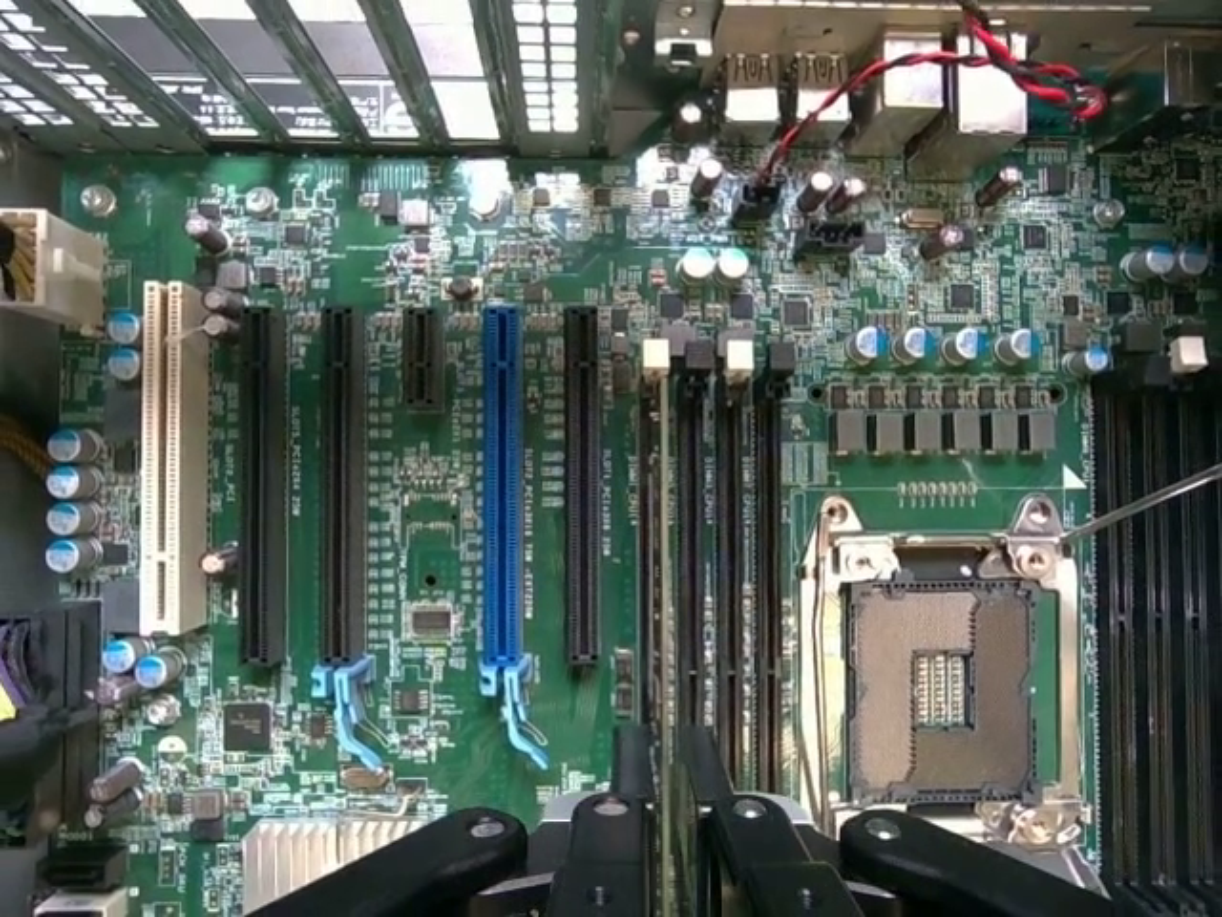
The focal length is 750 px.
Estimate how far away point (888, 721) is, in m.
0.200
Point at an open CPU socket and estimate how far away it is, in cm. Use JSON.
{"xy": [936, 669], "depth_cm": 20.1}
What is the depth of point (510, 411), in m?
0.192
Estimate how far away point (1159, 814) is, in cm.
20.1
